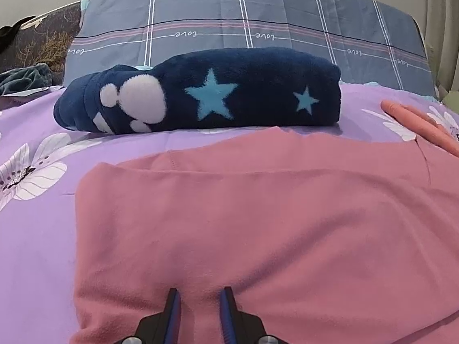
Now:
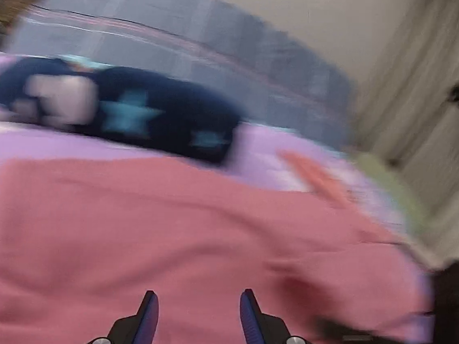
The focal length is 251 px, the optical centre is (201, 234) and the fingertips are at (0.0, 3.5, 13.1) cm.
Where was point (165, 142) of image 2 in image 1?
[252, 116]
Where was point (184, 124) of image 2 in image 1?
[270, 92]
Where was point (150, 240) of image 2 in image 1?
[266, 221]
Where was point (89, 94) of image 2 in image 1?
[154, 89]
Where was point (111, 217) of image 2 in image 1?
[211, 204]
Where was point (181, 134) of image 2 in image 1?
[269, 104]
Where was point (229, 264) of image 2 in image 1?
[368, 234]
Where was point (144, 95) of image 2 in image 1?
[211, 72]
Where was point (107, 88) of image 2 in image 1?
[171, 77]
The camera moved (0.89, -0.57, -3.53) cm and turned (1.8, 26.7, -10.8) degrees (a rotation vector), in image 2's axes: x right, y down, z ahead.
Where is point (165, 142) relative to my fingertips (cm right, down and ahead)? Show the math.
Match in image 1: (252, 116)
Lens distortion: too large to triangulate
Estimated depth ≈ 26.3 cm
Right of the camera ≈ -4.0 cm
Down from the camera ≈ -10.2 cm
From the fingertips = (right, down, depth) − fingertips = (-4.0, -10.2, 26.3) − (0.0, 3.5, 13.1) = (-4.0, -13.7, 13.2) cm
Between the fingers? no
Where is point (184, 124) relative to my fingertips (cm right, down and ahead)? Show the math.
Match in image 1: (270, 92)
Lens distortion: too large to triangulate
Estimated depth ≈ 25.4 cm
Right of the camera ≈ -1.8 cm
Down from the camera ≈ -11.9 cm
From the fingertips = (right, down, depth) − fingertips = (-1.8, -11.9, 25.4) − (0.0, 3.5, 13.1) = (-1.8, -15.4, 12.3) cm
Between the fingers? no
